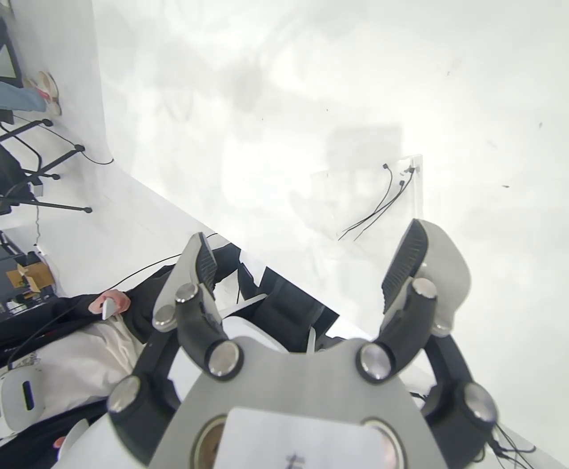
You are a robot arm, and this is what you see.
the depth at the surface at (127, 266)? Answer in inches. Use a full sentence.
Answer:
In camera coordinates, the surface at (127, 266) has a depth of 77.0 inches.
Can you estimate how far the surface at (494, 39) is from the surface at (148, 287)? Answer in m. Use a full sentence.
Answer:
The real-world distance between the surface at (148, 287) and the surface at (494, 39) is approximately 0.937 meters.
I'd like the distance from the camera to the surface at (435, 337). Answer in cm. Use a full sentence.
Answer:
Along the camera's viewing axis, the surface at (435, 337) is 7.3 centimeters out.
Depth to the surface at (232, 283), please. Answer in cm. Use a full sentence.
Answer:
The distance between the lens and the surface at (232, 283) is 137.3 centimeters.
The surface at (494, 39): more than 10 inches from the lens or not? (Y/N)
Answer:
N.
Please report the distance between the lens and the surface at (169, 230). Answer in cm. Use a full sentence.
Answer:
Along the camera's viewing axis, the surface at (169, 230) is 154.4 centimeters out.
